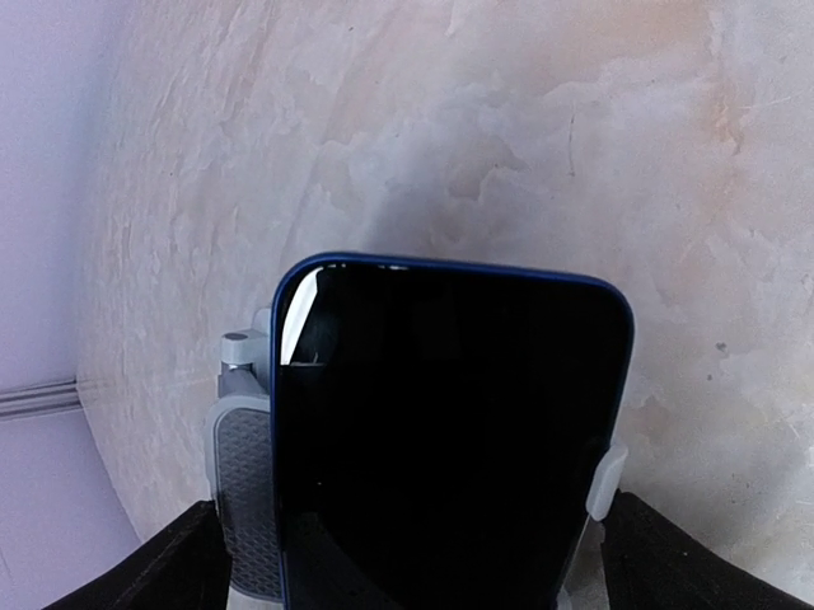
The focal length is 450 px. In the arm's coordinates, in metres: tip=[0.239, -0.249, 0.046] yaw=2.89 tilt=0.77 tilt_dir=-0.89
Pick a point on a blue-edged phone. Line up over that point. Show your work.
Blue-edged phone: pixel (445, 432)
Spot straight below the gripper: (413, 527)
Error right in the image: about 0.011 m
Error up in the image: about 0.027 m
Image right, in the arm's axes = (cos(yaw), sin(yaw)) = (cos(2.89), sin(2.89)) = (-0.969, 0.249)
Image up, in the arm's axes = (-sin(yaw), cos(yaw)) = (-0.249, -0.969)
Move = error right * image right + error up * image up = 0.011 * (-0.969, 0.249) + 0.027 * (-0.249, -0.969) = (-0.017, -0.023) m
Target = tip + move = (0.239, -0.249) + (-0.017, -0.023) = (0.222, -0.272) m
Length of the move = sqrt((-0.017)^2 + (-0.023)^2) = 0.029 m
Lined up before the move (within 0.02 m)? 0.029 >= 0.02, so no
